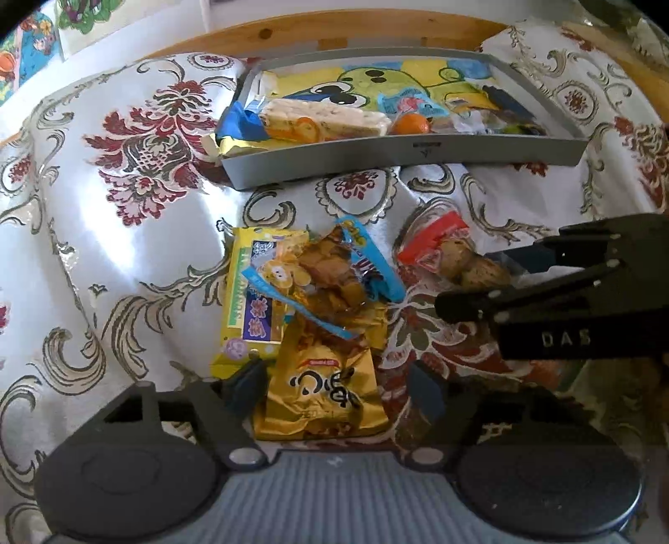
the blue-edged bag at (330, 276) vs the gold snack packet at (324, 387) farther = The blue-edged bag
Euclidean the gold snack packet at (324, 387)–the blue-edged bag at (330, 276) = 2.7 inches
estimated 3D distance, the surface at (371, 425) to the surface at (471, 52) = 19.8 inches
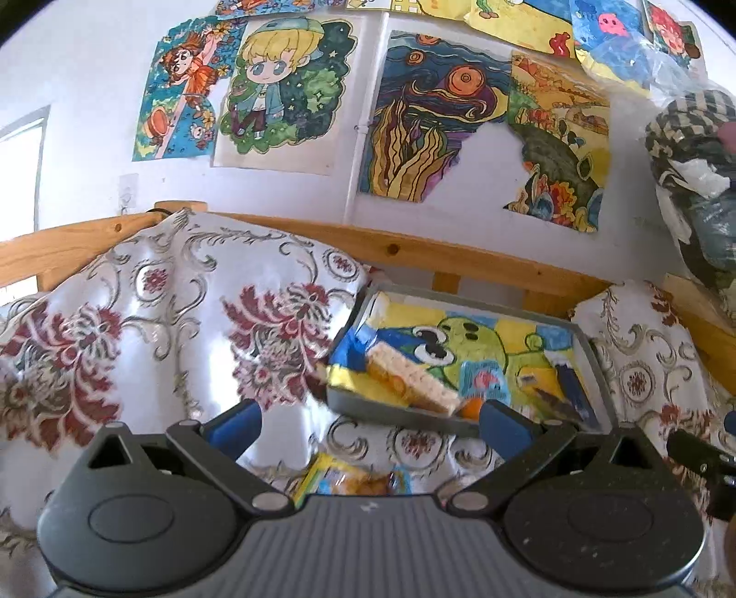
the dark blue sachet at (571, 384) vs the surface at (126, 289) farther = The dark blue sachet at (571, 384)
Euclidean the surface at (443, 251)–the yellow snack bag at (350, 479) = 17.3 inches
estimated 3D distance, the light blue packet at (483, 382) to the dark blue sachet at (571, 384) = 5.6 inches
